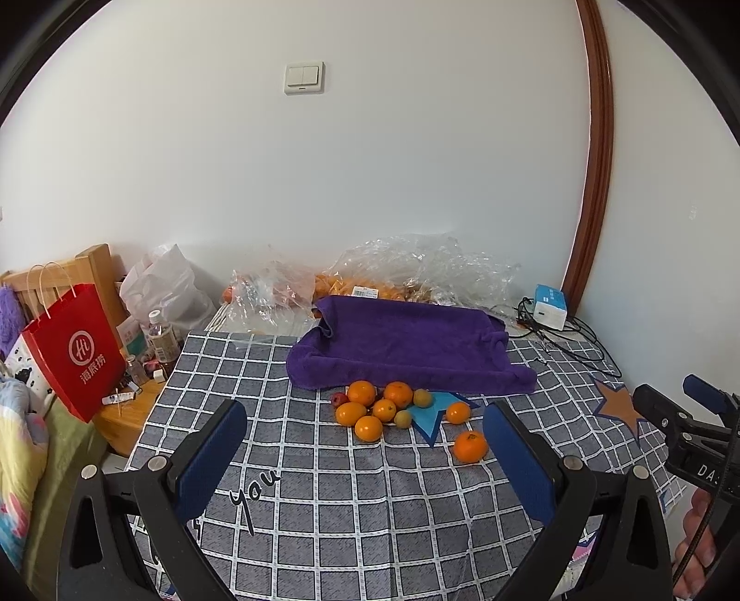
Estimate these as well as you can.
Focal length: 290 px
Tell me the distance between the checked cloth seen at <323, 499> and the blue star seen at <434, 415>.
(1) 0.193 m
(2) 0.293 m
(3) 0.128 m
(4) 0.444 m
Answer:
1
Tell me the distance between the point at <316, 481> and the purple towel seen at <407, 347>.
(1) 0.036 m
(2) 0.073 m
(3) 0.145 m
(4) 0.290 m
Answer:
4
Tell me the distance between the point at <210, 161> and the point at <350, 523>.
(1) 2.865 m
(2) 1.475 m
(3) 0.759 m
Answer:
3
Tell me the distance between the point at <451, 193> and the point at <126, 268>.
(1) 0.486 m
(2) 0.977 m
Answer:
2
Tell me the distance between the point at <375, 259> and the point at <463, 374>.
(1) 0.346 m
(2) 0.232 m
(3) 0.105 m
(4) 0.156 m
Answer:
1
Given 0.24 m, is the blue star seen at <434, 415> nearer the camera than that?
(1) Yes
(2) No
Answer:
2
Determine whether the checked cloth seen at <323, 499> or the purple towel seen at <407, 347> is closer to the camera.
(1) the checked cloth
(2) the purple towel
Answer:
1
